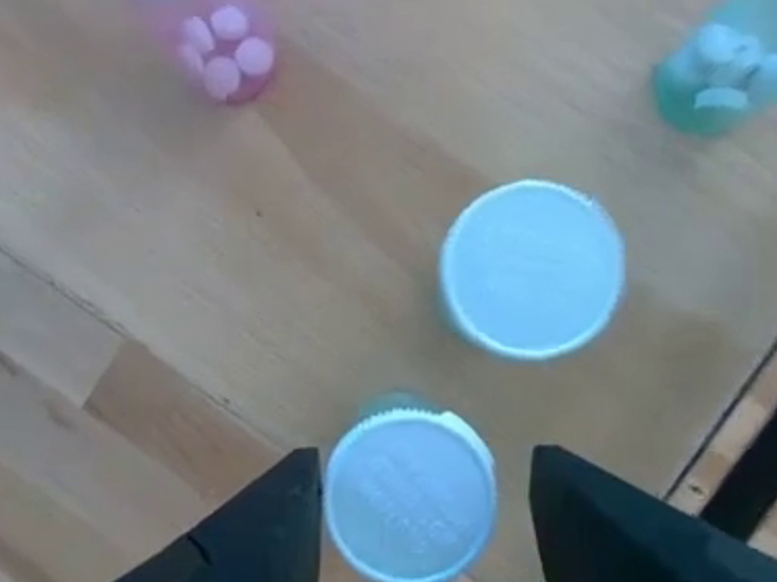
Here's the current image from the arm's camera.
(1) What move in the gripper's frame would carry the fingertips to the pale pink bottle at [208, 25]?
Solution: left: 5.0 cm, then up: 7.4 cm, then forward: 8.2 cm
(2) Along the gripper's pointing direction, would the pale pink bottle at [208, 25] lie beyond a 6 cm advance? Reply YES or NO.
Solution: YES
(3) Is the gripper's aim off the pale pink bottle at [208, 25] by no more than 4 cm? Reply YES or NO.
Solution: NO
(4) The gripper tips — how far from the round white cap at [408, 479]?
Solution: 1.1 cm
